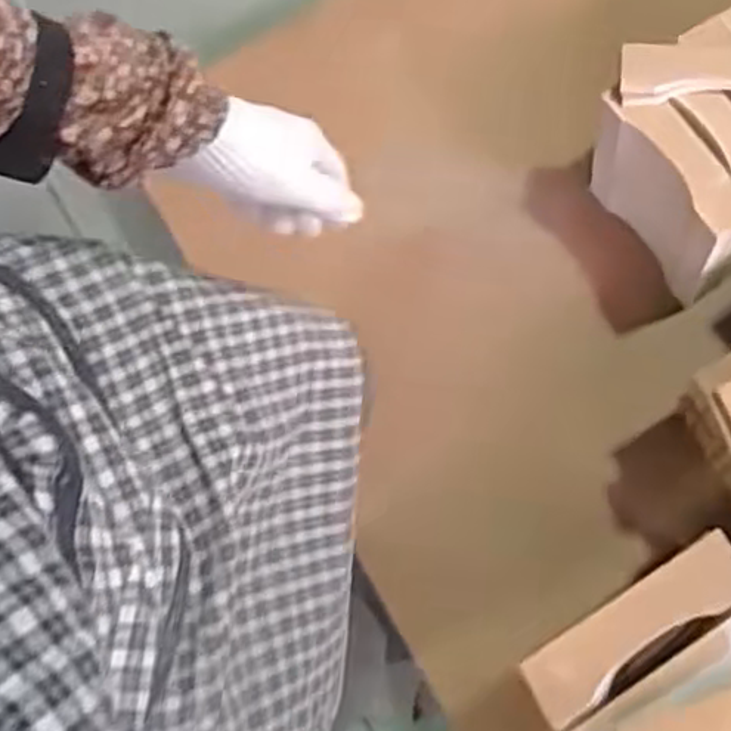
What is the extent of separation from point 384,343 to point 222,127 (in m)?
0.661

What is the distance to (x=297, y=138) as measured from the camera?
1.963 ft

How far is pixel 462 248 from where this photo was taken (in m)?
1.181

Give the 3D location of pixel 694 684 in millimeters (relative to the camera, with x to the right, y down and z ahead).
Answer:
(260, 242, 779)

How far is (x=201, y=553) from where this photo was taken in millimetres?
612

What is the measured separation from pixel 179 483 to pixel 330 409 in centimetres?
15.9

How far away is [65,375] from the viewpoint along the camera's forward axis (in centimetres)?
53.2

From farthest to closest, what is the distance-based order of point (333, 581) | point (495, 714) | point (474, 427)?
point (474, 427) > point (495, 714) > point (333, 581)

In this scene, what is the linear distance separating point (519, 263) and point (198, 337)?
0.599 meters

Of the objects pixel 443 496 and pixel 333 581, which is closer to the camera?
pixel 333 581

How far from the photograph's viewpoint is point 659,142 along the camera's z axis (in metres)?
0.901

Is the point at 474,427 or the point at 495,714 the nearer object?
the point at 495,714

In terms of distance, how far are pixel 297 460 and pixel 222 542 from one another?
0.419ft

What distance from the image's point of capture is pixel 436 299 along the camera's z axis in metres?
1.184

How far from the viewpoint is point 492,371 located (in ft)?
3.761

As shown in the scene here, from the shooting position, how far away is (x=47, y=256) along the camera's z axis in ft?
1.945

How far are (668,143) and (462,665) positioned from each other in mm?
556

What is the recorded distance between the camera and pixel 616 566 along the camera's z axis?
1.018 m

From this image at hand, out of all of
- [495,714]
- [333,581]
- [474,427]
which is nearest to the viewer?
[333,581]

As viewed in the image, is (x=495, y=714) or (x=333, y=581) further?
(x=495, y=714)

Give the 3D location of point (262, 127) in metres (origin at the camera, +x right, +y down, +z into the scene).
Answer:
(-0.062, -0.145, 0.578)

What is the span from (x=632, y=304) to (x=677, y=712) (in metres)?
0.463

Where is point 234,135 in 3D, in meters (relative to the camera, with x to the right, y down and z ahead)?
(-0.076, -0.136, 0.559)
